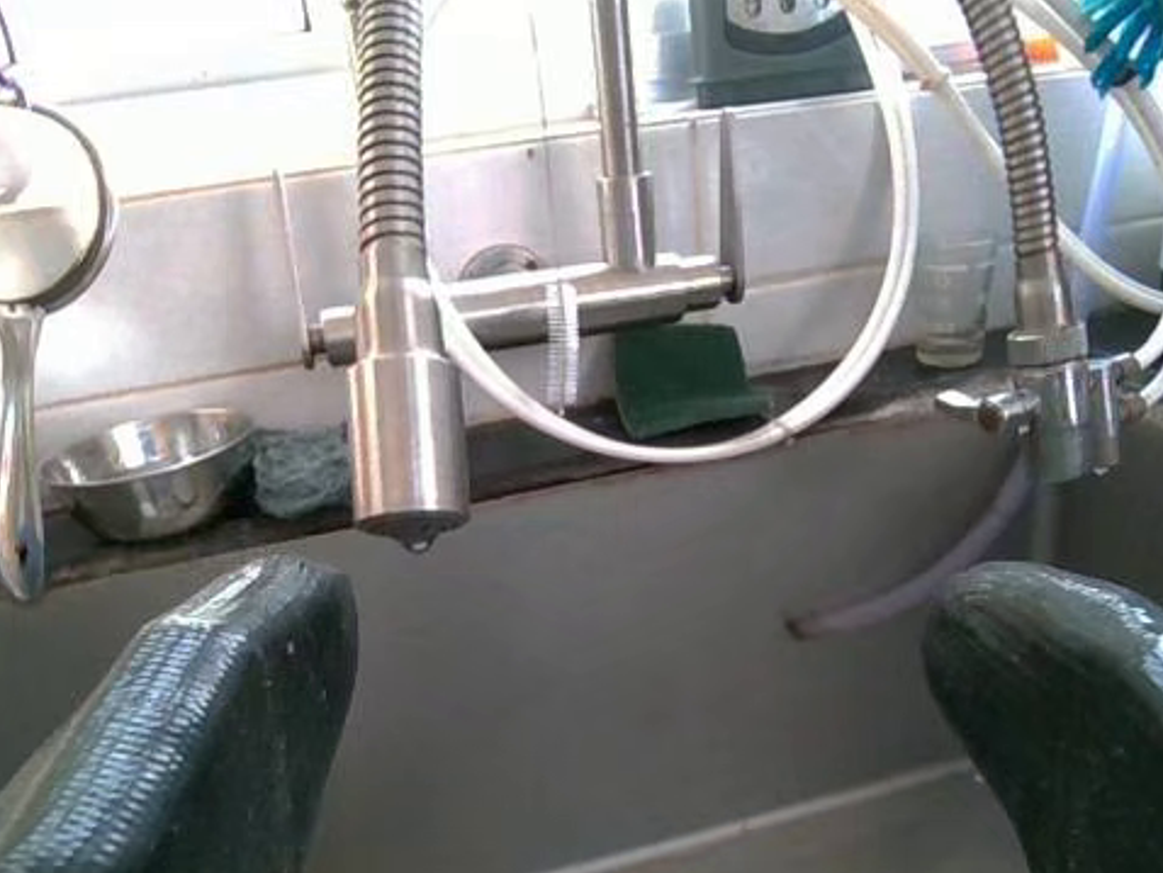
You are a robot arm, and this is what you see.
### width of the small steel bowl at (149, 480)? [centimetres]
about 7.0 cm

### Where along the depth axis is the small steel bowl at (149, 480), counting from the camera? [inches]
about 14.6 in

